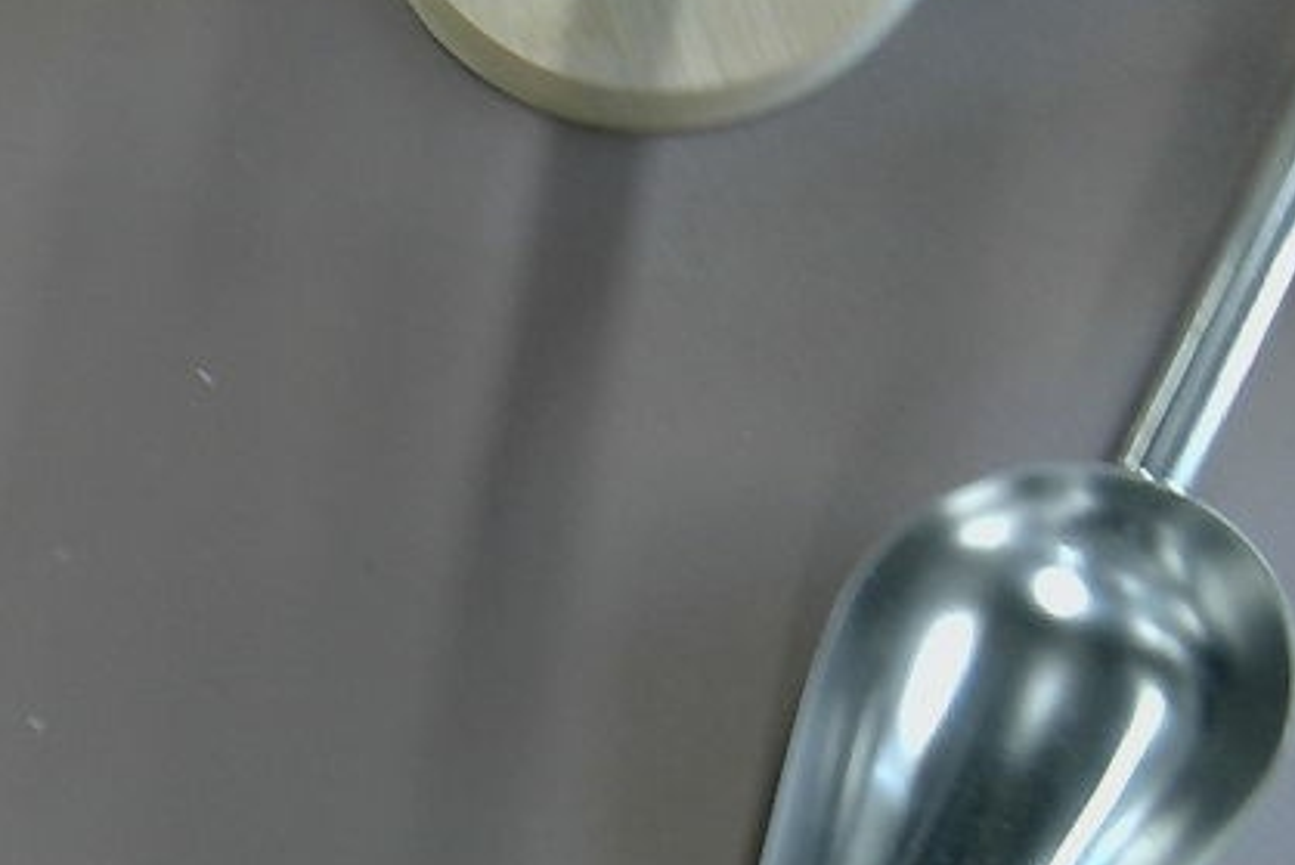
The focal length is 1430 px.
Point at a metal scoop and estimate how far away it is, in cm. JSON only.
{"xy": [1045, 717], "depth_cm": 31.5}
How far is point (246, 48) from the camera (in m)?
0.364
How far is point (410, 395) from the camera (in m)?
0.355
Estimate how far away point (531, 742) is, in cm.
34.7
